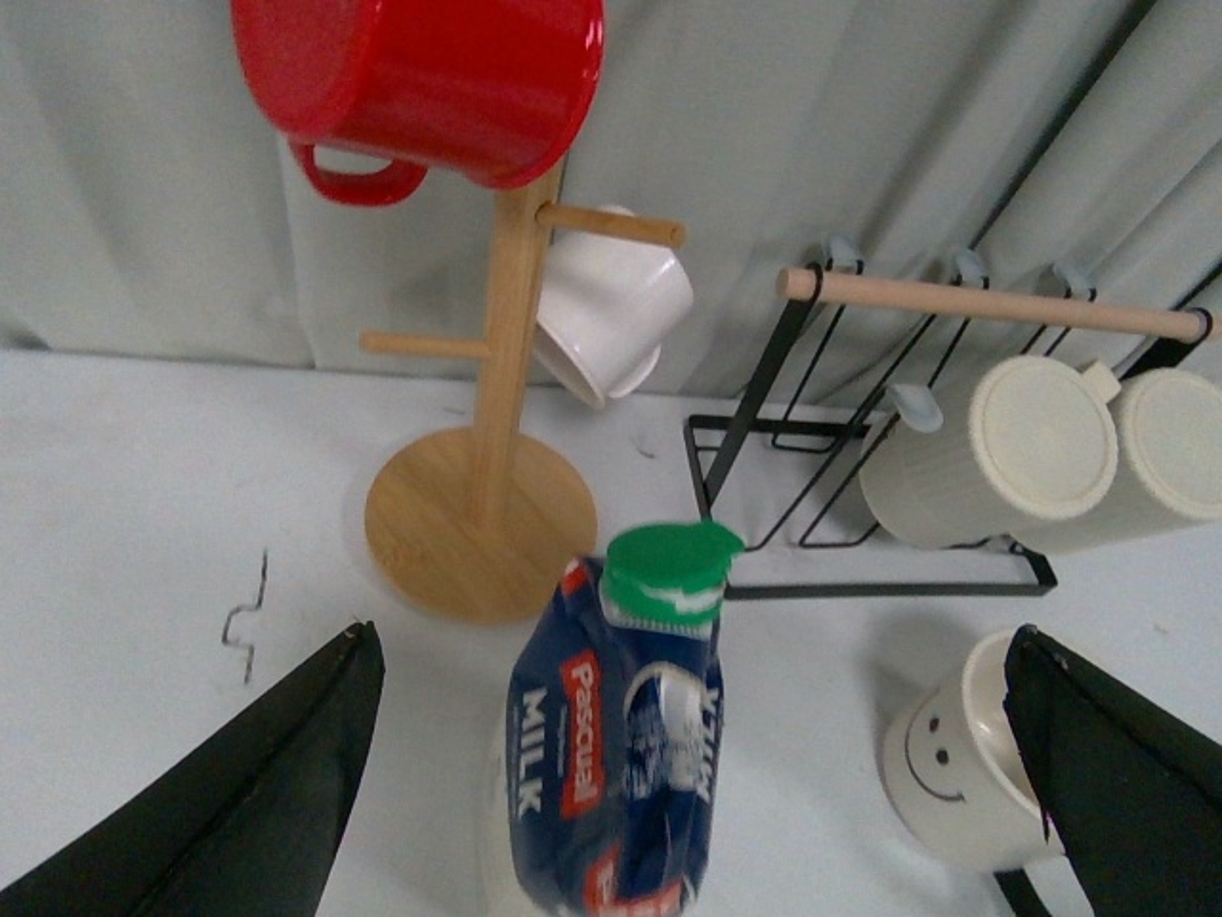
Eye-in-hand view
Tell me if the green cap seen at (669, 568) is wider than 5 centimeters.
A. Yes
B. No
B
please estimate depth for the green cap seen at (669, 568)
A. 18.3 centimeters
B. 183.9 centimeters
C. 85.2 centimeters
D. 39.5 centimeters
A
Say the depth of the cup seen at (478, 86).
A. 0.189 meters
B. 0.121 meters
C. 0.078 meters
A
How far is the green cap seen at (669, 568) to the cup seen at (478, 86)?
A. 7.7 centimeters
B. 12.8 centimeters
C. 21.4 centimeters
B
